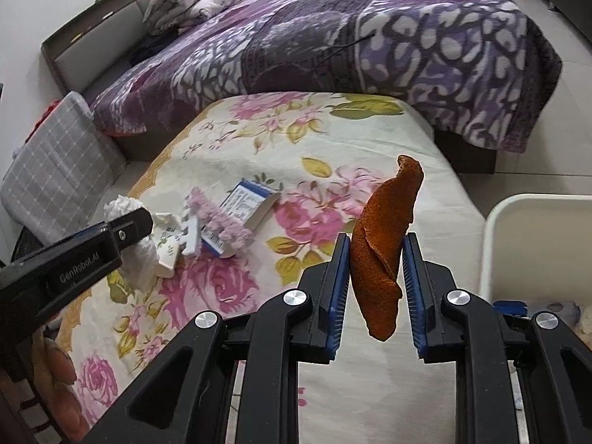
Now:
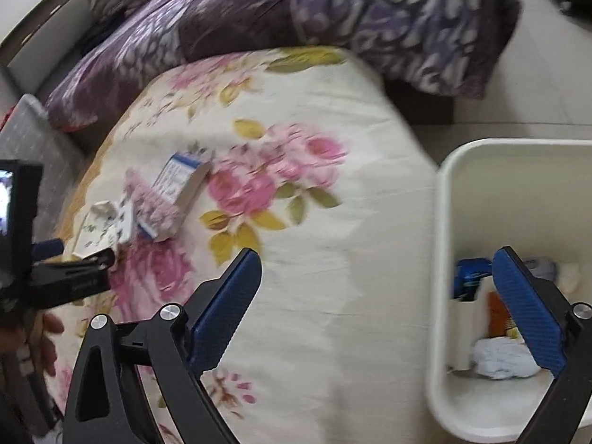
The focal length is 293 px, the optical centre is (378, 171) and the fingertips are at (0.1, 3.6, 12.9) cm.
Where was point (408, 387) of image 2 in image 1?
[449, 396]
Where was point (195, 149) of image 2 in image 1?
[262, 179]
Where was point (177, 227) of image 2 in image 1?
[246, 248]
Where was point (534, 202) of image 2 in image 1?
[564, 250]
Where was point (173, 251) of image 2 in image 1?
[237, 268]
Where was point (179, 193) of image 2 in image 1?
[249, 218]
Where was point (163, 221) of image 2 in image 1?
[234, 241]
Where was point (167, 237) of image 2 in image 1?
[232, 255]
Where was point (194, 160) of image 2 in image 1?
[264, 190]
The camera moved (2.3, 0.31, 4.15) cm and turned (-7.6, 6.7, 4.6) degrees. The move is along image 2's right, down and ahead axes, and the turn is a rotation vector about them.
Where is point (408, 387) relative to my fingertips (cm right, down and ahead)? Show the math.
Same point in image 1: (449, 396)
Lens distortion: too large to triangulate
Depth by eye ~ 14.1 cm
Right of the camera ~ 1.8 cm
Down from the camera ~ 13.1 cm
Offset = (right, down, depth) - fingertips = (1.8, 13.1, 14.1) - (0.1, 3.6, 12.9) = (1.7, 9.5, 1.2) cm
Would the fingertips close on that exact spot? no
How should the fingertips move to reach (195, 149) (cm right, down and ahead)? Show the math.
Same point in image 1: (262, 179)
Lens distortion: too large to triangulate
Depth by eye ~ 28.5 cm
Right of the camera ~ -20.8 cm
Down from the camera ~ -2.5 cm
Offset = (right, down, depth) - fingertips = (-20.8, -2.5, 28.5) - (0.1, 3.6, 12.9) = (-20.9, -6.1, 15.6) cm
Would the fingertips close on that exact spot? no
